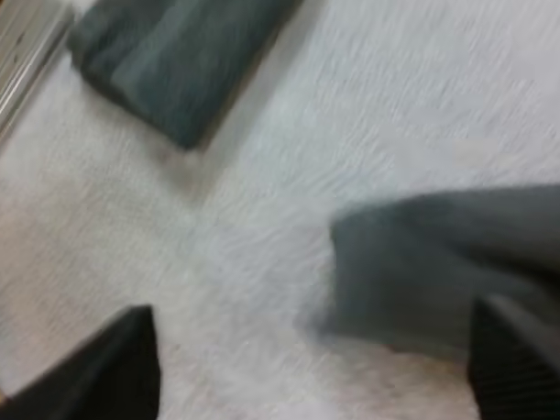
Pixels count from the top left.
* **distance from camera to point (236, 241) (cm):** 34.3
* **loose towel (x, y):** (443, 268)
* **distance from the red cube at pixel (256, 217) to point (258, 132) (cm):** red cube not found
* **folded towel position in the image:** (181, 56)
